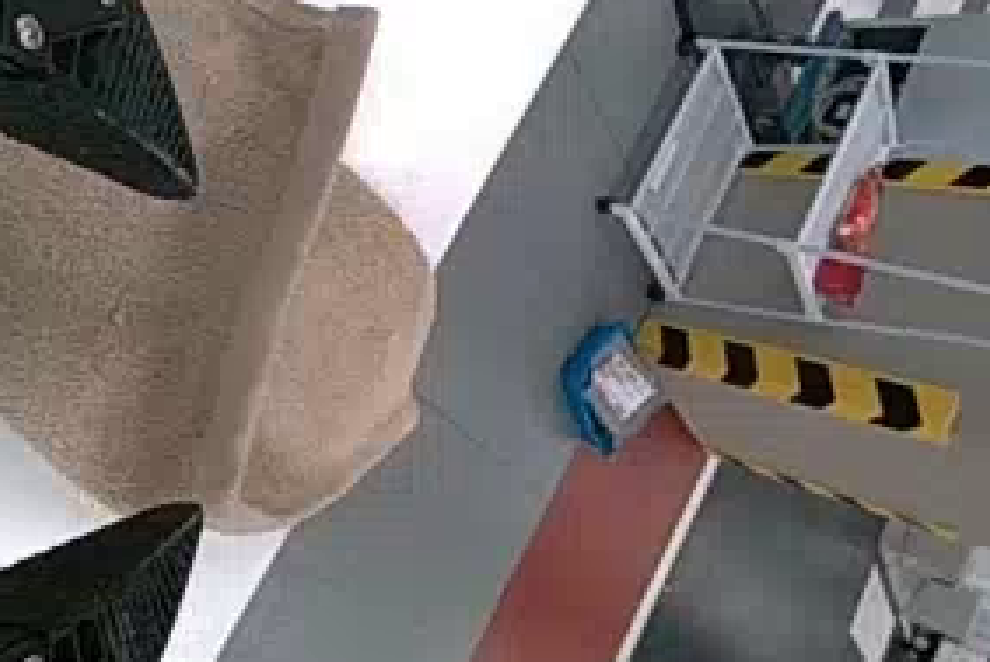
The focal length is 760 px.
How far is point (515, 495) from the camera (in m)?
1.872
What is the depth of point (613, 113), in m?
1.831
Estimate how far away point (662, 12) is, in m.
1.886
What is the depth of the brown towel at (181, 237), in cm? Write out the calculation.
Physical span ≈ 14.9 cm
Edge pixels: (5, 414), (366, 53)
Span in the image = √((366 - 5)² + (414 - 53)²) = 511 px
Depth = focal length × physical span / span in the image = 760 × 14.9 / 511 = 22.2 cm
